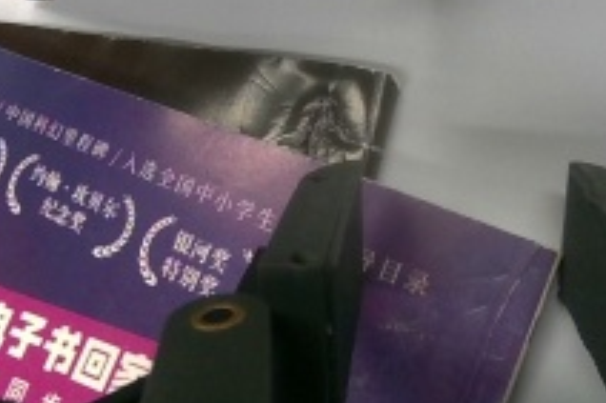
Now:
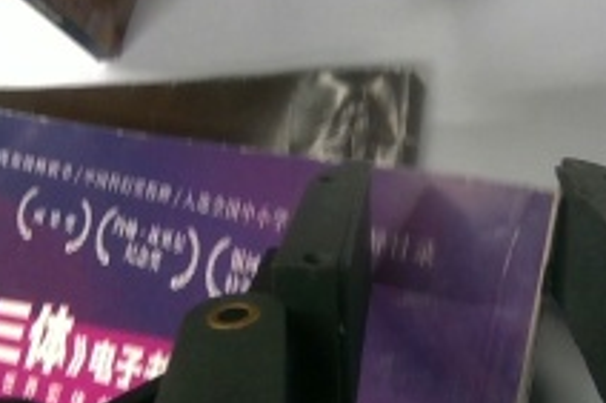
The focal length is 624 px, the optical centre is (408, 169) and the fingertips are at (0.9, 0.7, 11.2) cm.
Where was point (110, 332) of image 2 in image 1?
[9, 292]
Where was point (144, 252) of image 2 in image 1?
[66, 209]
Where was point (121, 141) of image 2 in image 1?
[57, 80]
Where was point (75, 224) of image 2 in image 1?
out of view
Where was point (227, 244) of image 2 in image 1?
[172, 220]
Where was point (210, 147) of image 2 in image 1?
[161, 109]
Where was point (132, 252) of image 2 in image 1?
[51, 207]
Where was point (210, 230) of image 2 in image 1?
[149, 199]
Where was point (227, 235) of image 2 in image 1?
[173, 211]
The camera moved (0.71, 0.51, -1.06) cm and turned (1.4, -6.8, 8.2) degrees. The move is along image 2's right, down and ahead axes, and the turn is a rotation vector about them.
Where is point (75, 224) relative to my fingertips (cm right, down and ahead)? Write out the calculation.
In image 1: out of view, so can't triangulate
Depth ≈ 16.1 cm
Right of the camera = (x - centre x) × depth / focal length = (75 - 408) × 16.1 / 624 = -8.6 cm
Down from the camera = (y - centre y) × depth / focal length = (224 - 169) × 16.1 / 624 = 1.4 cm
Offset = (right, down, depth) - fingertips = (-8.6, 1.4, 16.1) - (0.9, 0.7, 11.2) = (-9.5, 0.7, 4.9) cm
Between the fingers? no
